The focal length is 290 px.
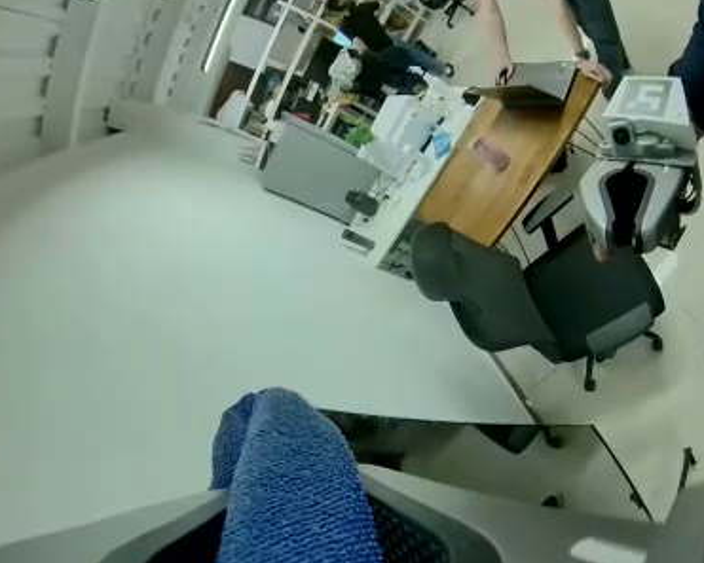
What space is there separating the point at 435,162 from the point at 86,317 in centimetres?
161.3

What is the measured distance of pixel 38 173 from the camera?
84.3 centimetres

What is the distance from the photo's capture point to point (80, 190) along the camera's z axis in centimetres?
92.1

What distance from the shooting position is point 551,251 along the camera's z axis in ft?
3.44

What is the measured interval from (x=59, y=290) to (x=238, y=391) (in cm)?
56.2

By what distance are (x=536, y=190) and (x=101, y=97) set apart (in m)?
2.79

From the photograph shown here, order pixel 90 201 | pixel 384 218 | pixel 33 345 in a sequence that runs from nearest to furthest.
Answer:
pixel 33 345, pixel 90 201, pixel 384 218

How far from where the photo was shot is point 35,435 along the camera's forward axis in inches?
10.40

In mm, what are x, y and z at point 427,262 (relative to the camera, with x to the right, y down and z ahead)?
(218, -57, 848)

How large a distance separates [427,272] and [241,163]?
93.26 inches

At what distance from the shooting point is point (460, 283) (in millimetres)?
840

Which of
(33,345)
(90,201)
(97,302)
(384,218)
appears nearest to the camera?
(33,345)

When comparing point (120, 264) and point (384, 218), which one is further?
point (384, 218)

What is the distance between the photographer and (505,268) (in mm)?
962

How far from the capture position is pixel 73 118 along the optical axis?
46.36 inches

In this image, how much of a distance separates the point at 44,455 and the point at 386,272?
1.75 m

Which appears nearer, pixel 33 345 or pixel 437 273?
pixel 33 345

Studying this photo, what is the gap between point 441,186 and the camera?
143.4cm

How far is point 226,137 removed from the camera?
2477mm

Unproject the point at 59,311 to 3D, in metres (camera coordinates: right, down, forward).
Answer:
(-0.700, 0.044, 0.475)

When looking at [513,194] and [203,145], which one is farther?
[203,145]

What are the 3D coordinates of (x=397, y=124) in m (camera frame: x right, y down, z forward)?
(0.273, -0.878, 1.577)

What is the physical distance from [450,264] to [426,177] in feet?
2.80
